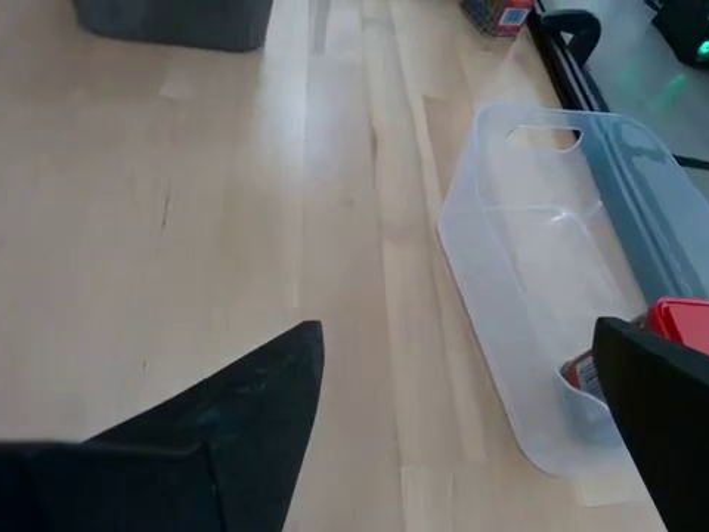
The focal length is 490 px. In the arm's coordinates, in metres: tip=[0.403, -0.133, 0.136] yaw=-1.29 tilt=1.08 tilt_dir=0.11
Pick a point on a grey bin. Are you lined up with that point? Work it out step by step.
Grey bin: pixel (220, 24)
Where the gripper would land if lowered vertically: (335, 501)
Error right in the image ≈ -0.118 m
Error up in the image ≈ 0.280 m
Image right, in the arm's axes = (cos(yaw), sin(yaw)) = (cos(-1.29), sin(-1.29)) = (0.277, -0.961)
Image up, in the arm's axes = (-sin(yaw), cos(yaw)) = (0.961, 0.277)
Move = error right × image right + error up × image up = -0.118 × (0.277, -0.961) + 0.280 × (0.961, 0.277) = (0.236, 0.191) m
New position = tip + move = (0.403, -0.133) + (0.236, 0.191) = (0.639, 0.058) m
Length of the move = √(0.236² + 0.191²) = 0.304 m
Lined up (within 0.02 m)? 0.304 ≥ 0.02, so no
